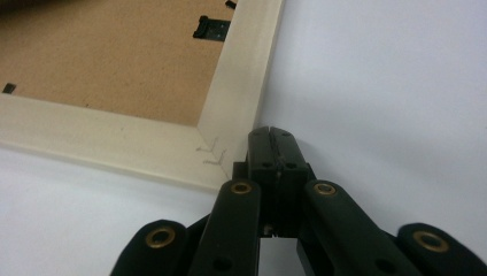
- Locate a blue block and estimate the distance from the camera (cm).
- No blue block in view
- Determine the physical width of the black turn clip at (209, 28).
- 2 cm
